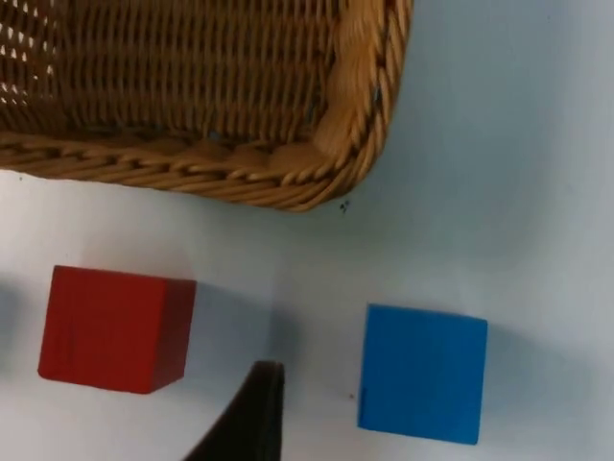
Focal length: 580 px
Find a blue cube. Give the pixel, then the depth in cm.
(422, 373), 24 cm

